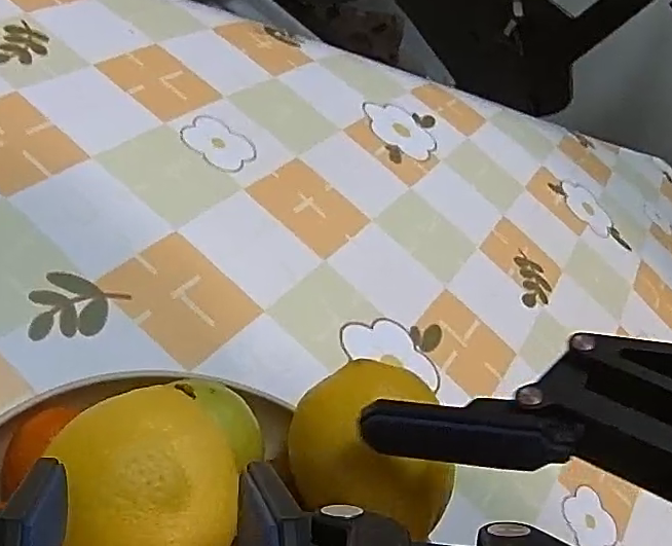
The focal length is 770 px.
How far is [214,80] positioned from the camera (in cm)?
43.5

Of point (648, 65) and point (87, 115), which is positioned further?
point (648, 65)

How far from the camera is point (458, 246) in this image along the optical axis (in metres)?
0.455

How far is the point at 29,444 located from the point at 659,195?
65.0cm

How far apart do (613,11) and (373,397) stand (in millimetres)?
1178

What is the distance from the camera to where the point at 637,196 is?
66.3 cm

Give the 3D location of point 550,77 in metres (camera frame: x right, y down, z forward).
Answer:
(0.396, -0.343, 1.319)

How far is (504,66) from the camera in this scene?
1345 millimetres

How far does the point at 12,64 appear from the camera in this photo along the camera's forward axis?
0.358 metres

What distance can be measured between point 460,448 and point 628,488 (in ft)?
0.806

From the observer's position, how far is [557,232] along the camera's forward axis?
0.533 meters

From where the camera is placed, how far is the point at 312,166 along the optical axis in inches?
16.87

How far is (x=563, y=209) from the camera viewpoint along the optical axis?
1.842ft

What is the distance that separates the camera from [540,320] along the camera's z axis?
0.451 meters

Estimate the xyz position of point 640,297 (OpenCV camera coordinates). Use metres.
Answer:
(0.229, 0.016, 0.543)

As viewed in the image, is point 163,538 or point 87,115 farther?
point 87,115

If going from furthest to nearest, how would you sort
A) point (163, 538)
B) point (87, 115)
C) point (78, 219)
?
point (87, 115) → point (78, 219) → point (163, 538)

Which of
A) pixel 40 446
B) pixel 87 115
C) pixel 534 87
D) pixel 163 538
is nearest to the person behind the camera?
pixel 163 538

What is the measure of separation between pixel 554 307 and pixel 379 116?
0.548 ft

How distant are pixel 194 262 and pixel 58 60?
0.142 meters

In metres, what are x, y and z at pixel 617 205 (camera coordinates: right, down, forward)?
(0.242, -0.057, 0.623)

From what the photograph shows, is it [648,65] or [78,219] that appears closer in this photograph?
[78,219]

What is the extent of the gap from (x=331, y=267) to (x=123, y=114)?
0.130 meters
